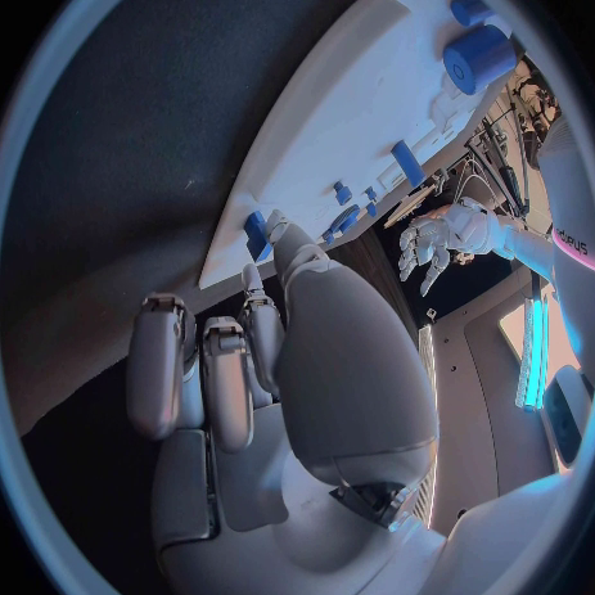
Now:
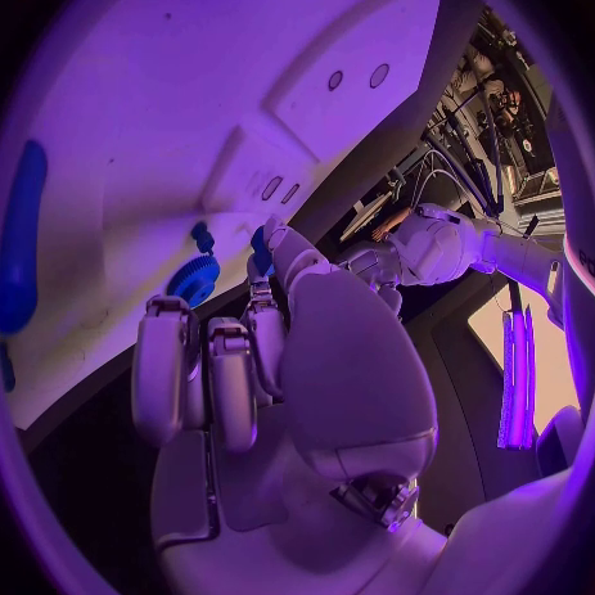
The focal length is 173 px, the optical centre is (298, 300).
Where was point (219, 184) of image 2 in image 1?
[389, 174]
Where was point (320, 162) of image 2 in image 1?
hidden
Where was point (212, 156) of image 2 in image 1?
[393, 163]
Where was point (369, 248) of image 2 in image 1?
[431, 222]
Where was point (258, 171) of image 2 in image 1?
[398, 171]
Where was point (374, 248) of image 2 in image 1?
[434, 223]
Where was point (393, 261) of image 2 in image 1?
[445, 232]
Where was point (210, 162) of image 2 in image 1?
[391, 164]
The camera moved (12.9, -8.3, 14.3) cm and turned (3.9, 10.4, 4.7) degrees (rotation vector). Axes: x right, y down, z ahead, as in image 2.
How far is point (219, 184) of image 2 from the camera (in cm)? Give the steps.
In image 1: (389, 174)
Lens distortion: too large to triangulate
Estimated depth ≈ 9.2 cm
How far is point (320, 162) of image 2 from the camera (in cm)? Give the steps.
In image 1: hidden, so can't triangulate
Estimated depth ≈ 16.0 cm
